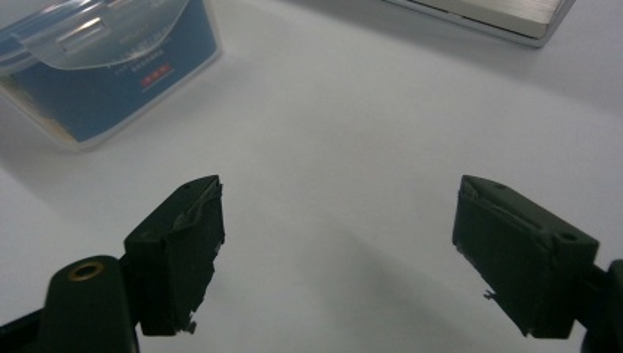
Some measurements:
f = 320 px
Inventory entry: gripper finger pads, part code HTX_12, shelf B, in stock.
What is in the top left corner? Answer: It is a clear plastic container with a lid.
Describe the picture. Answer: Two dark gripper fingers are spread apart over a white surface, with a clear lidded plastic container and part of a silver metallic object behind them.
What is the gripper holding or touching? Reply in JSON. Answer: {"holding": null, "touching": null}
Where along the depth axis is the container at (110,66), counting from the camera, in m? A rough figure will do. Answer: 0.17m.
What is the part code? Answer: HTX_12
